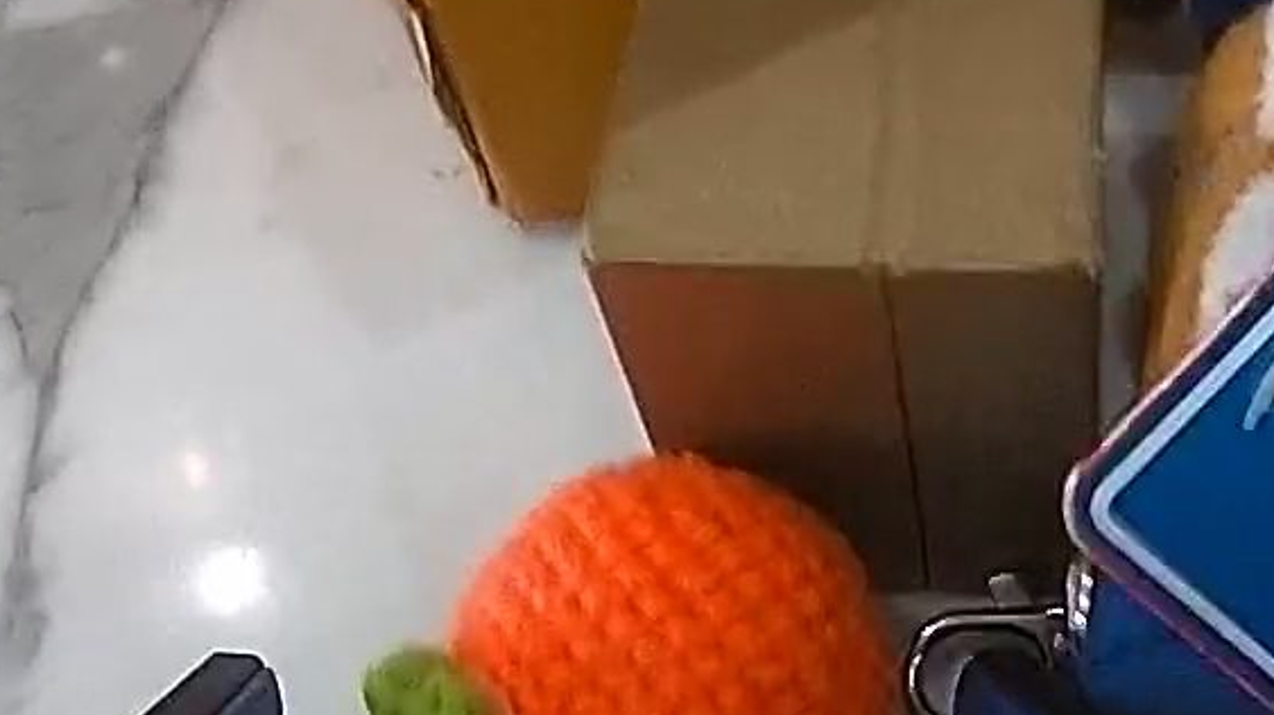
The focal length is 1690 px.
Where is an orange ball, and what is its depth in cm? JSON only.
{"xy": [677, 636], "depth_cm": 13.7}
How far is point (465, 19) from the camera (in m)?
0.187
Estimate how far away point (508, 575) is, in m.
0.148
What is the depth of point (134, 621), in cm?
19.8
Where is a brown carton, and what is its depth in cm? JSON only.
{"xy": [840, 250], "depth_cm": 13.5}
